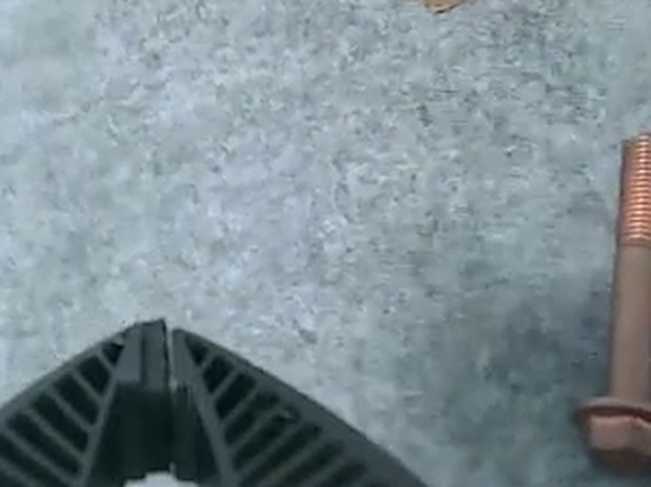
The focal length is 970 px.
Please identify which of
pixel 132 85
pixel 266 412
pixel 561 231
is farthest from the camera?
pixel 132 85

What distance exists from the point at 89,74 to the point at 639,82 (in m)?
0.154

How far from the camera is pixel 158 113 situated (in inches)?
10.82

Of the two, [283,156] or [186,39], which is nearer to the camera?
[283,156]

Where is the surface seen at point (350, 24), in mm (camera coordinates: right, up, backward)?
(7, 61, -271)

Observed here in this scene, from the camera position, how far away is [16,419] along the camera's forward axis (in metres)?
0.106

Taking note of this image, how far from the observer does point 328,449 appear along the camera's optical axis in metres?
0.103

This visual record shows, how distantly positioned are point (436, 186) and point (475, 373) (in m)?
0.048

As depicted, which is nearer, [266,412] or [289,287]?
[266,412]

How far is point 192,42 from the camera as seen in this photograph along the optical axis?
283mm

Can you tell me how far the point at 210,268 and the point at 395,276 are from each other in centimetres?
4.8

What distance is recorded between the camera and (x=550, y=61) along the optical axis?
0.817 ft

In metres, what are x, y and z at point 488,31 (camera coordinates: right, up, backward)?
(0.042, 0.056, -0.258)

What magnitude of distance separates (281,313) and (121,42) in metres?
0.108

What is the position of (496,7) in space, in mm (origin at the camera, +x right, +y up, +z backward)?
(45, 63, -260)

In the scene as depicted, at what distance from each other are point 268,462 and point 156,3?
22.0 cm

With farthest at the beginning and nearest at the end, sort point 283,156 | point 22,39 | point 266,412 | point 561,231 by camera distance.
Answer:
point 22,39 > point 283,156 > point 561,231 > point 266,412

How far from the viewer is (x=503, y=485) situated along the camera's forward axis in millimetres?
209

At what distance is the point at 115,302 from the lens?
251 mm

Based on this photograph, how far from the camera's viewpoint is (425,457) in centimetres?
21.6

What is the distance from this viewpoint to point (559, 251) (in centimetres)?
22.7

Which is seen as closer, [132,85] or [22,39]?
[132,85]

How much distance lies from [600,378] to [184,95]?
135 mm
